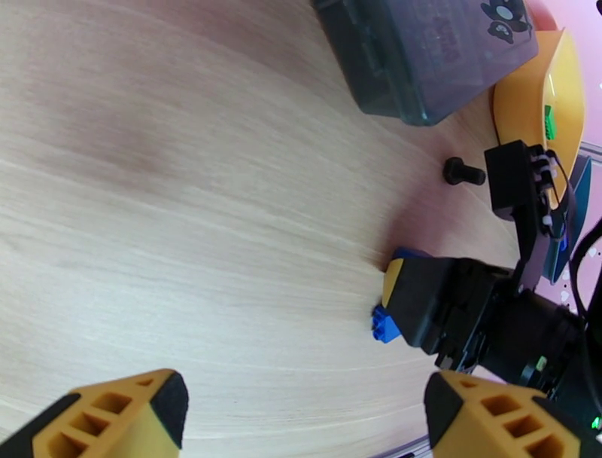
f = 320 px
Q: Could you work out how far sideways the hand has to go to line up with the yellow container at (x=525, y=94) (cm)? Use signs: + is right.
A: 19.8
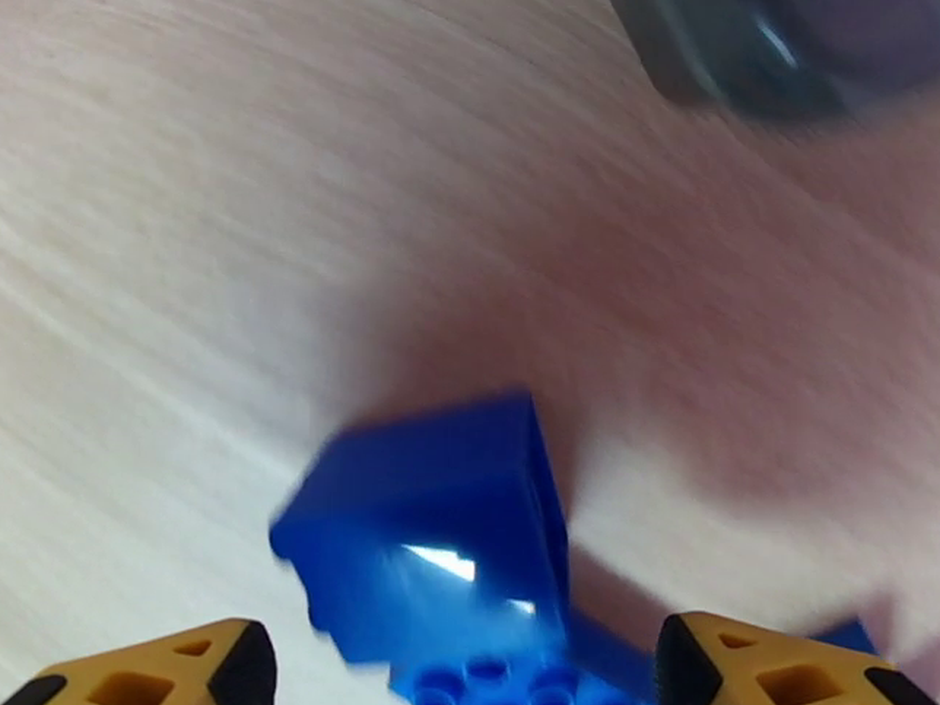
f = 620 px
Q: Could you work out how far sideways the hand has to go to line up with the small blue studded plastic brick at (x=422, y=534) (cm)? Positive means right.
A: -0.7
